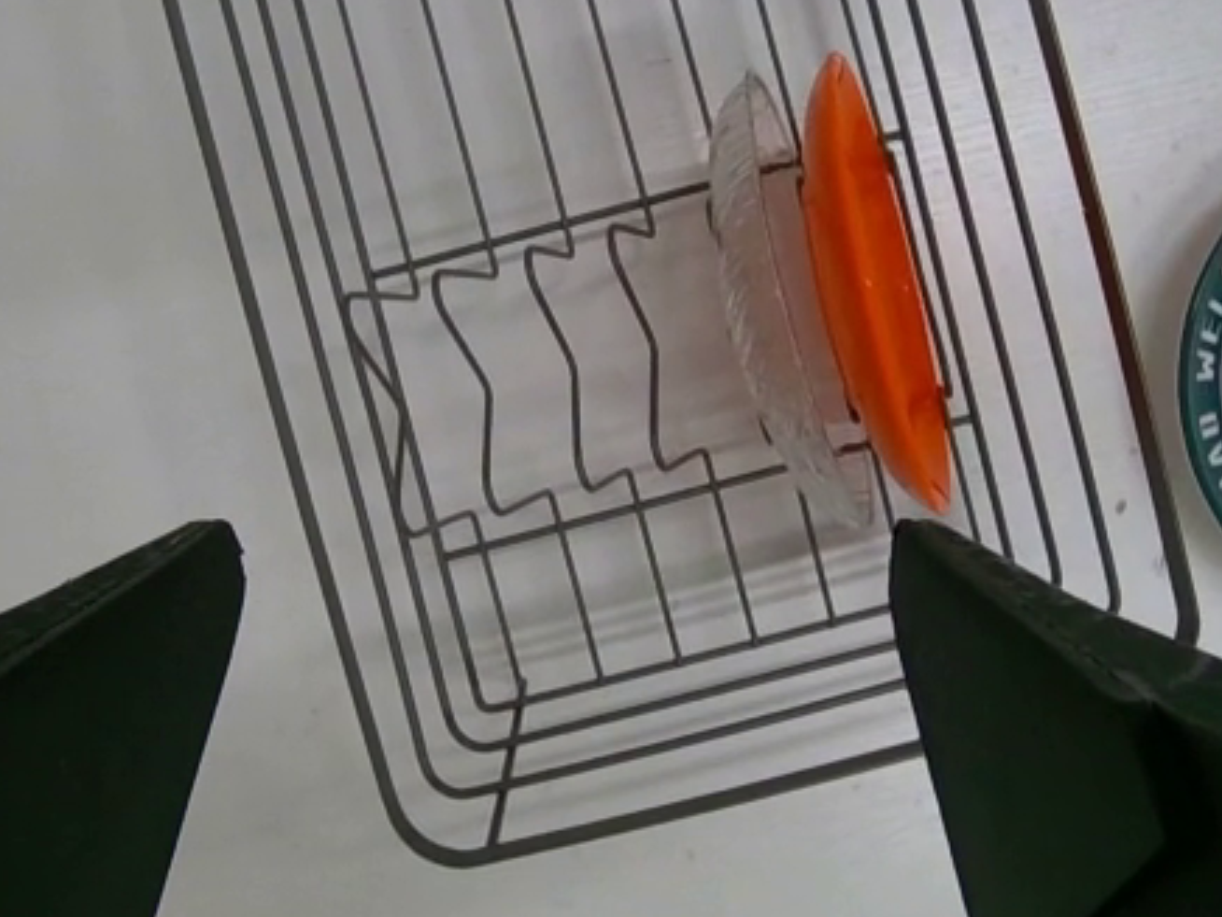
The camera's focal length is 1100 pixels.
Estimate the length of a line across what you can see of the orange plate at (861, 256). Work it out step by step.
True size ≈ 12.9 cm
Opposite edges: (818, 74), (917, 498)
Size in the image = √((917 - 818)² + (498 - 74)²) = 435 px
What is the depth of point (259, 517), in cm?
43.4
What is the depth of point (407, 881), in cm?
43.7
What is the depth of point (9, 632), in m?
0.10
